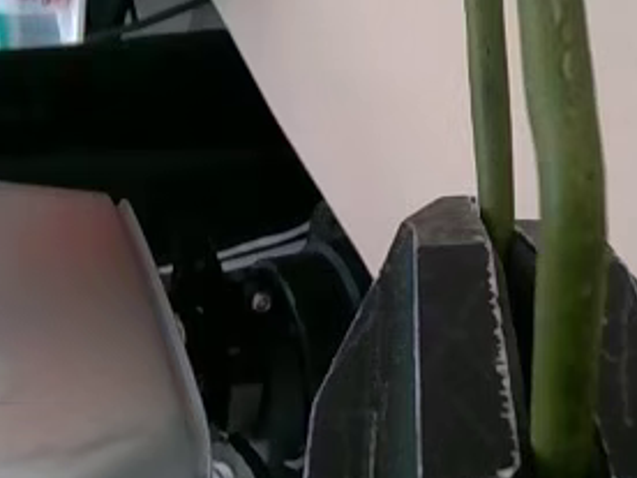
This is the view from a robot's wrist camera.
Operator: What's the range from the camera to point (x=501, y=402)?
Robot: 62 millimetres
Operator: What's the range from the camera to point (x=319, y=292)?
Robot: 399 millimetres
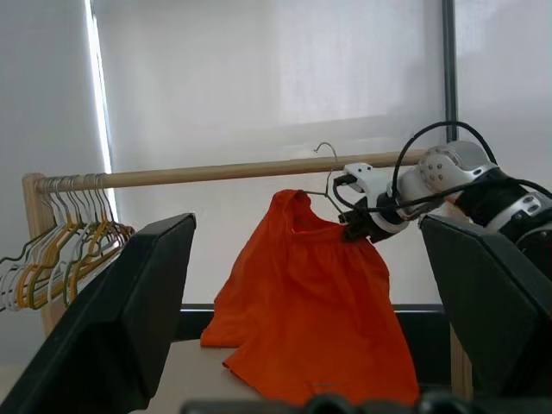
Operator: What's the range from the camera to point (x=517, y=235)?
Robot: 319 millimetres
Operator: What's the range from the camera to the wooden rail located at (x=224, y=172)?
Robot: 696 millimetres
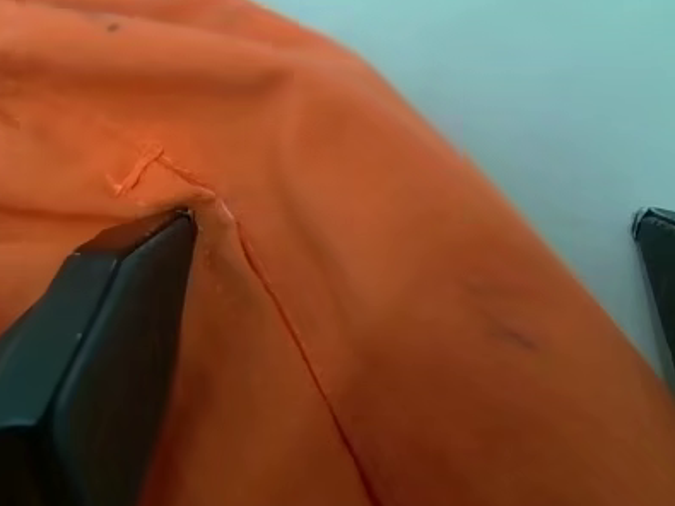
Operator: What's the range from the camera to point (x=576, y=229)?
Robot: 107 millimetres
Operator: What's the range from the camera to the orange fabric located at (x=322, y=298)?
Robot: 93 millimetres
